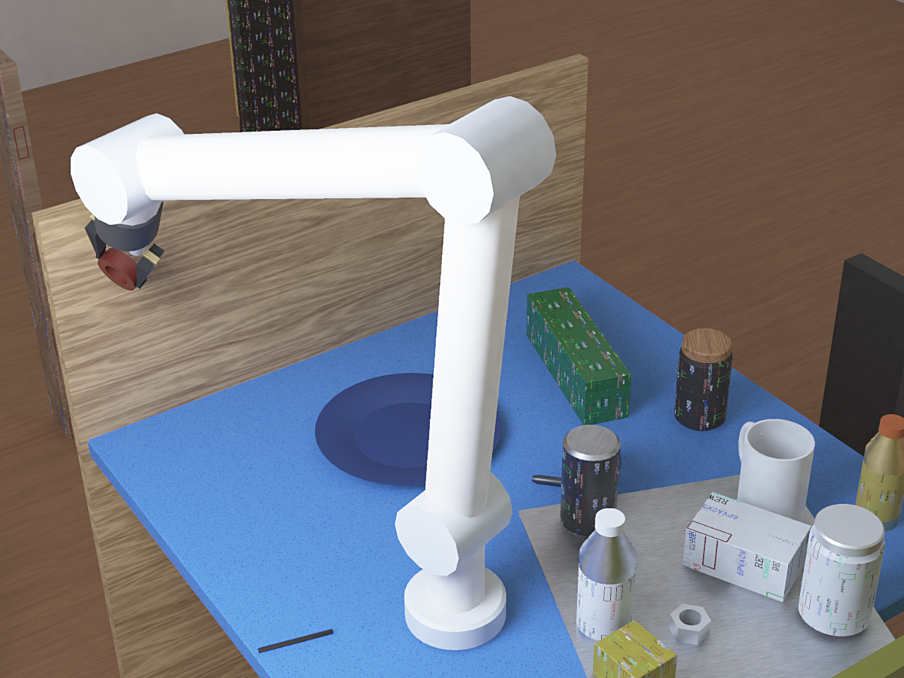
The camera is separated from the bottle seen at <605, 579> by 154 cm.
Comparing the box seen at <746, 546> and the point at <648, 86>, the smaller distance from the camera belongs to the box seen at <746, 546>.
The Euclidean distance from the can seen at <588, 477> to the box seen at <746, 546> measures 19 cm.
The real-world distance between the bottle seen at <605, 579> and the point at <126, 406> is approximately 72 cm.
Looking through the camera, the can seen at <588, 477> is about 170 cm away.
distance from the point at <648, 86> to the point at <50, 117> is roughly 187 cm
